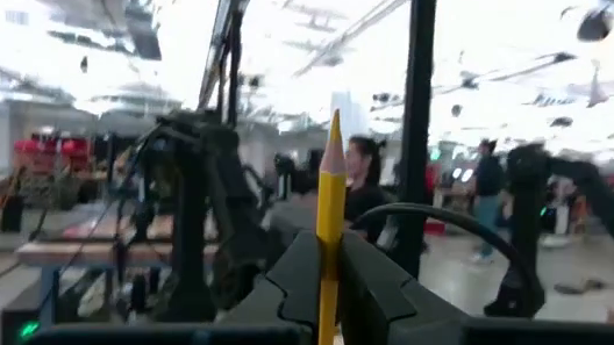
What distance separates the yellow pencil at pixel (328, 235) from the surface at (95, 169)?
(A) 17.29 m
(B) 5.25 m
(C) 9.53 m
B
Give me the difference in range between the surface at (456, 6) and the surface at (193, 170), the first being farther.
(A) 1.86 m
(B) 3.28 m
B
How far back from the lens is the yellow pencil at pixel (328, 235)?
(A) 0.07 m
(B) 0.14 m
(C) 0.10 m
C
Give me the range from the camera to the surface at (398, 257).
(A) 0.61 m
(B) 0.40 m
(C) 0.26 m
A
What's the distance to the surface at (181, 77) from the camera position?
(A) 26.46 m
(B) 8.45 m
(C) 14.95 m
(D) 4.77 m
D
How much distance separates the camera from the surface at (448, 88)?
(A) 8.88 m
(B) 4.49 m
B
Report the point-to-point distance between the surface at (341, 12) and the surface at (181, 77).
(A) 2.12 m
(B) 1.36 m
A
